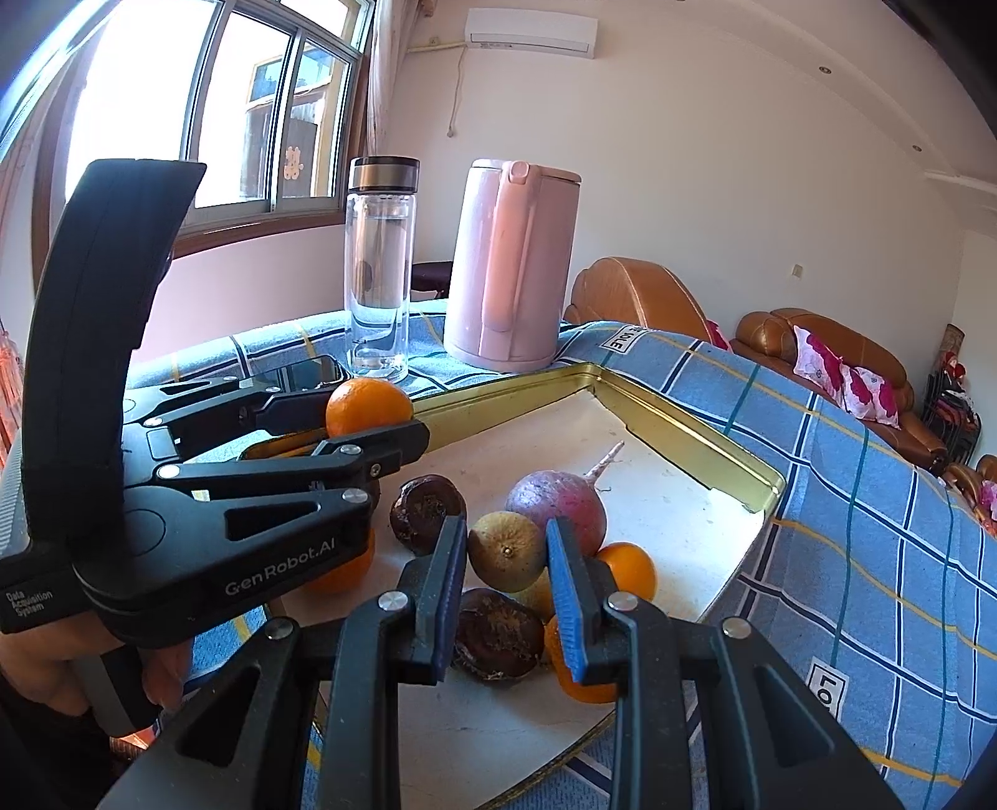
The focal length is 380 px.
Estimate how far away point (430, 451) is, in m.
0.257
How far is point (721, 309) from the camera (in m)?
2.218
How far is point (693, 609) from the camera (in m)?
0.169
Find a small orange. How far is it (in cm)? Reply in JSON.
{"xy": [604, 693], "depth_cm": 11.0}
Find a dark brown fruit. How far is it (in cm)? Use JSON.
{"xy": [427, 499], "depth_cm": 18.4}
